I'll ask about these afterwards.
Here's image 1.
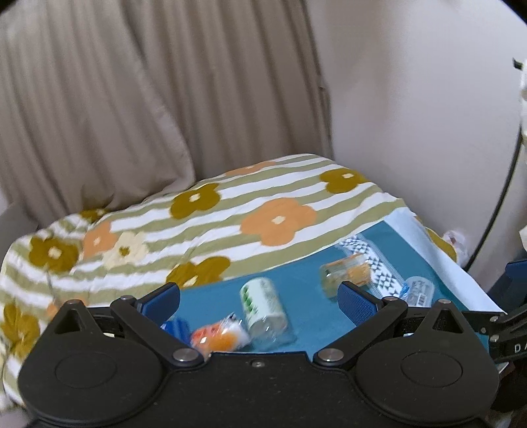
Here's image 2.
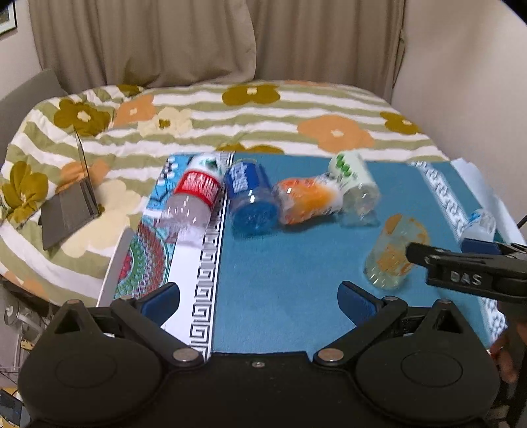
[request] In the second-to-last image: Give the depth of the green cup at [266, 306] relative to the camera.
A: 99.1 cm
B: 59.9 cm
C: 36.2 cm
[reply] C
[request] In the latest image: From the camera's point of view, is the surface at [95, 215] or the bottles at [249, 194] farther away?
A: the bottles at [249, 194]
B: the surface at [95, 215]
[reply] B
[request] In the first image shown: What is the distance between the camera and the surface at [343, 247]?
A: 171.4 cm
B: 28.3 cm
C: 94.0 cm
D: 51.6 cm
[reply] D
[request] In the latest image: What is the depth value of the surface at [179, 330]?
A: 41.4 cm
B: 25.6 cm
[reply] B
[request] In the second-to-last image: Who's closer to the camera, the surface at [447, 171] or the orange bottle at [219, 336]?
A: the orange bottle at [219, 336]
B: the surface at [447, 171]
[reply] A
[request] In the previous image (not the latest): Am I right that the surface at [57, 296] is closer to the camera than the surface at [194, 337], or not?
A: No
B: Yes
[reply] A
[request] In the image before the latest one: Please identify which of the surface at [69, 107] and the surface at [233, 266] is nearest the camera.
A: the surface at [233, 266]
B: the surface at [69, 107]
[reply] A
